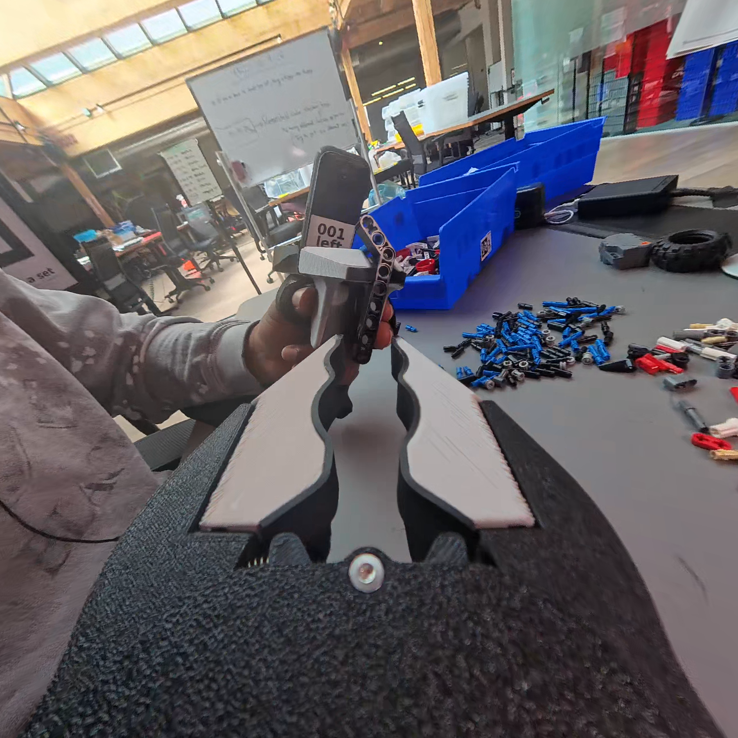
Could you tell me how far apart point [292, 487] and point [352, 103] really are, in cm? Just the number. 268.7
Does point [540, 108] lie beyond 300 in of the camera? No
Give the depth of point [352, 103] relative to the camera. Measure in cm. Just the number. 208.8
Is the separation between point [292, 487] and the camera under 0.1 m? Yes
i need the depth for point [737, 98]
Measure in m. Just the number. 3.028
